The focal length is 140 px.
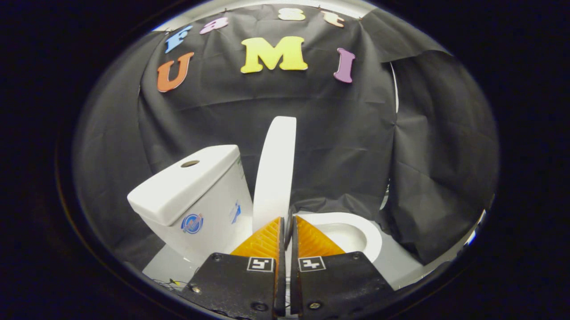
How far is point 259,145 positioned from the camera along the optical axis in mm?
930

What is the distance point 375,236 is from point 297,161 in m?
0.75

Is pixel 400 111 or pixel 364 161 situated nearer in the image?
pixel 400 111

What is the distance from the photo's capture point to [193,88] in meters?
0.62

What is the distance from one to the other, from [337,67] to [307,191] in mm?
1069

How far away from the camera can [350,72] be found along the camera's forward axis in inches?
27.47

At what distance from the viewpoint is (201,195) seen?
219mm

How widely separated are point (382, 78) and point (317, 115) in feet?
1.93

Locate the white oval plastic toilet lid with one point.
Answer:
(276,173)

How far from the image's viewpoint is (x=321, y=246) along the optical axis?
8.5cm

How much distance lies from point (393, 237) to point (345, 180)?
67.5 centimetres

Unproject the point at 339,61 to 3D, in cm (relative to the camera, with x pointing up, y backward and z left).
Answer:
(73.8, -64.5, -32.6)

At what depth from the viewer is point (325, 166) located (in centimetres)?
104.1

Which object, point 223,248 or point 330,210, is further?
point 330,210

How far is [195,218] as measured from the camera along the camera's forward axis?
7.23 inches

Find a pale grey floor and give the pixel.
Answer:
(169, 266)

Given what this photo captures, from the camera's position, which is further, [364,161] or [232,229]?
[364,161]

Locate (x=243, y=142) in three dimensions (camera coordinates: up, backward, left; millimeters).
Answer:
(149, -899, 299)

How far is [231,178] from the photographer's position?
374mm
